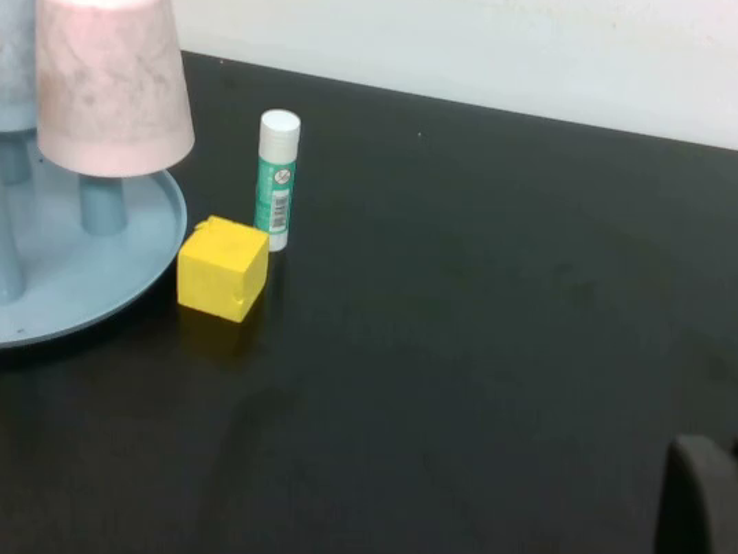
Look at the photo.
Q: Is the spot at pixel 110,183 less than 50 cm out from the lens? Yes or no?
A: yes
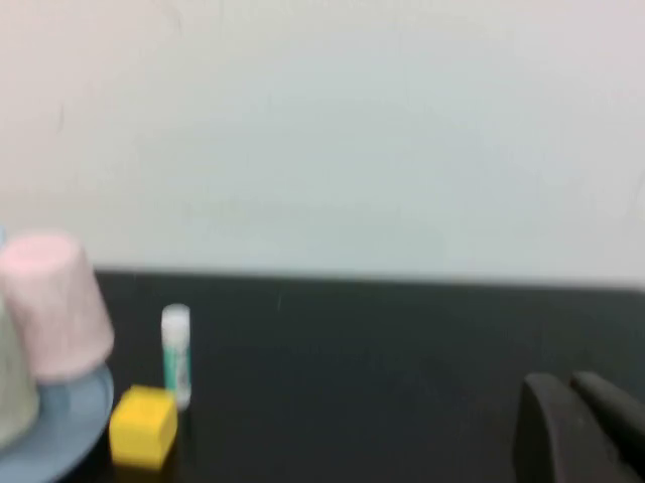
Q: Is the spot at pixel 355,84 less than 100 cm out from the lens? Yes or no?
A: yes
